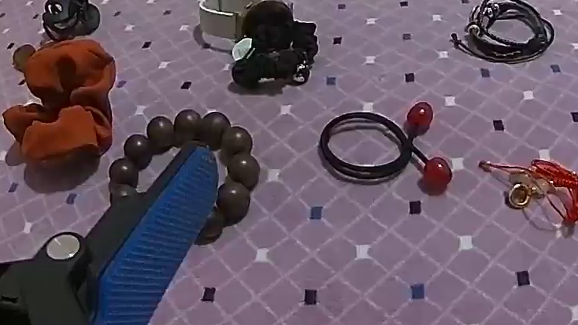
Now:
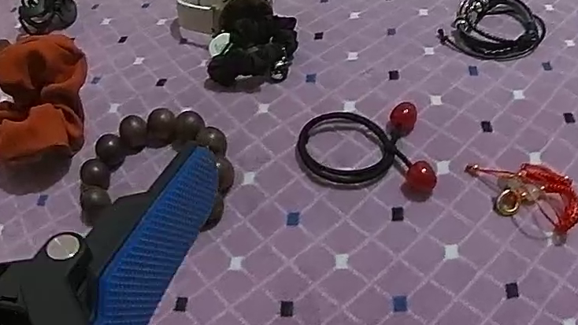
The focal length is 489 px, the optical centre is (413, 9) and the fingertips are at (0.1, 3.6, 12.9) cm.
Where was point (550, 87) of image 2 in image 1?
[558, 89]
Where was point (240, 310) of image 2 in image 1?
[266, 299]
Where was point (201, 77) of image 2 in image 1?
[225, 80]
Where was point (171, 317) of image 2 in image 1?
[199, 307]
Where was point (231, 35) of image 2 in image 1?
[253, 40]
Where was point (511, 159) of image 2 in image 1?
[521, 156]
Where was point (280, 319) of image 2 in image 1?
[304, 306]
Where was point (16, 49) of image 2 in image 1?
[45, 54]
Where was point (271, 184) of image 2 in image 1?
[294, 180]
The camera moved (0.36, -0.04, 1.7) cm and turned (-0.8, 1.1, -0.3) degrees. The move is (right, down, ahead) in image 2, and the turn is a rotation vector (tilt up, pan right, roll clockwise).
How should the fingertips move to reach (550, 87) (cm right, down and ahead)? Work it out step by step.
In image 1: (558, 89)
Lens distortion: small
Corrected for the turn = (558, 89) rotated by (0.8, -1.1, 0.3) degrees = (547, 82)
Parallax in y = 82 − 87 = -5 px, too small to triangulate
Depth by eye ≈ 31.0 cm
Right of the camera ≈ 9.0 cm
Down from the camera ≈ 5.2 cm
From the fingertips = (right, down, depth) − fingertips = (9.0, 5.2, 31.0) − (0.1, 3.6, 12.9) = (8.9, 1.6, 18.1) cm
If I closed now, would that point be between the fingertips? no
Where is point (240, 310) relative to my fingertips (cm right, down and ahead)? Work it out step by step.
In image 1: (266, 299)
Lens distortion: too large to triangulate
Depth by eye ≈ 18.7 cm
Right of the camera ≈ -8.1 cm
Down from the camera ≈ 14.2 cm
From the fingertips = (right, down, depth) − fingertips = (-8.1, 14.2, 18.7) − (0.1, 3.6, 12.9) = (-8.2, 10.6, 5.8) cm
If I closed now, would that point be between the fingertips? no
